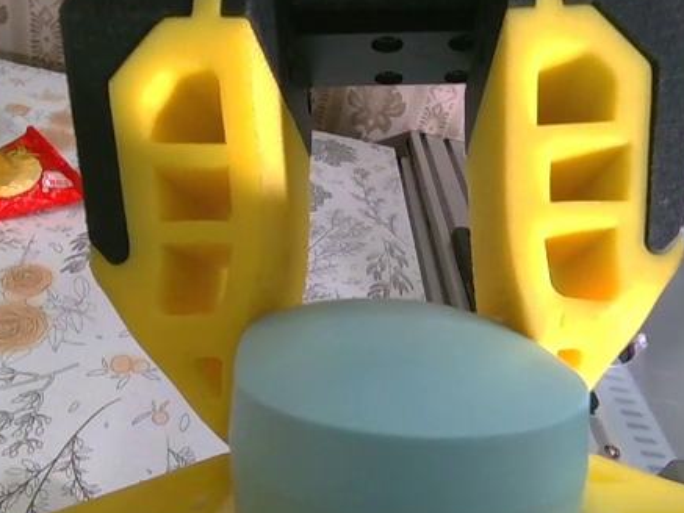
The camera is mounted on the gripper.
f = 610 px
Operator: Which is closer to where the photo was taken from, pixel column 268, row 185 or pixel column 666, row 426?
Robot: It's pixel column 268, row 185.
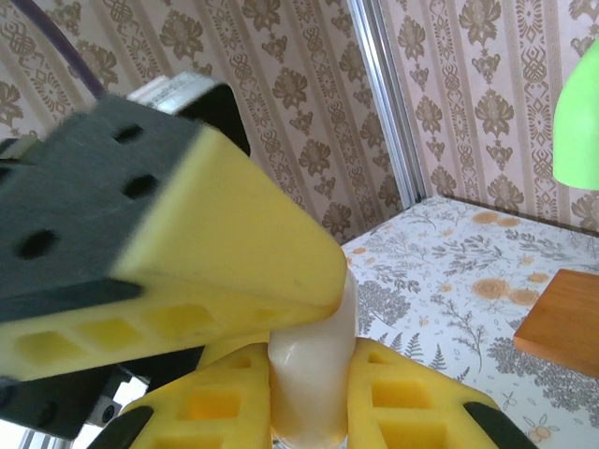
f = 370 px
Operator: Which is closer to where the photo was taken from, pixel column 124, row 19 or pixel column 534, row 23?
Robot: It's pixel column 534, row 23.
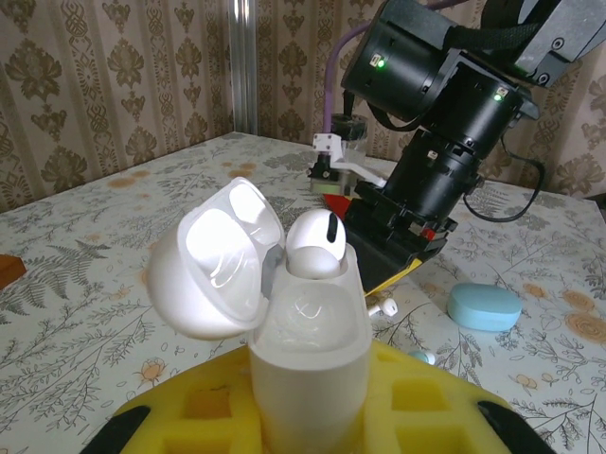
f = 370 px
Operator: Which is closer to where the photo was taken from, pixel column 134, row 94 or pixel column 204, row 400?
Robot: It's pixel column 204, row 400.
